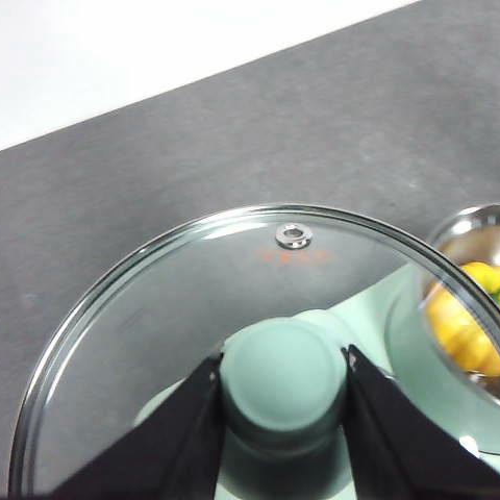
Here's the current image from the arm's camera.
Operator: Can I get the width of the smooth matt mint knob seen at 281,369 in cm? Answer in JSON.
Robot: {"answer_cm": 2.6}
